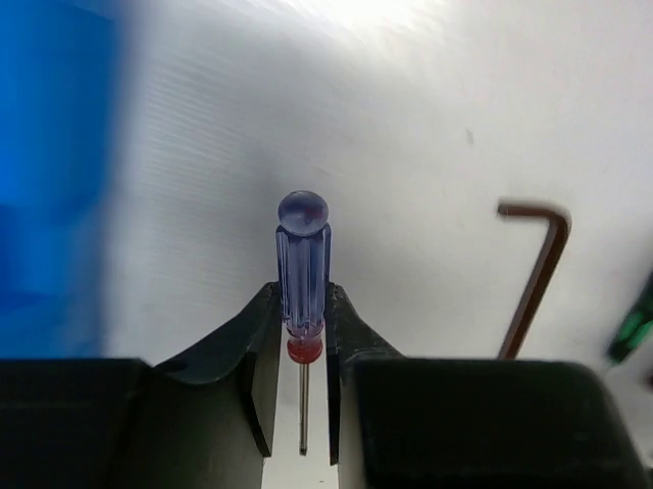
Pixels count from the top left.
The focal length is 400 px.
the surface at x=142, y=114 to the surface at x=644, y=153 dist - 9.4 in.
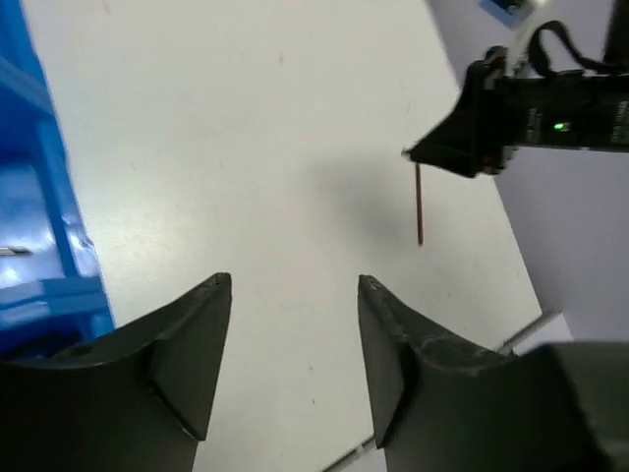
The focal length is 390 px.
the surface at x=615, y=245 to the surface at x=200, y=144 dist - 26.4 in.
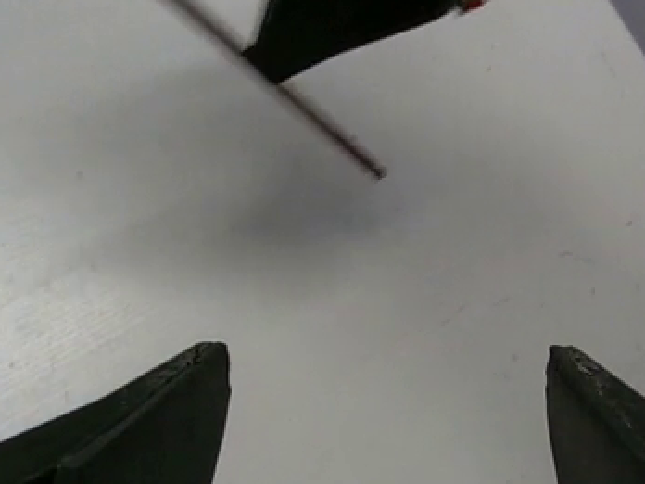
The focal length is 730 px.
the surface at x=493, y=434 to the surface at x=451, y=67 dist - 11.0 in.
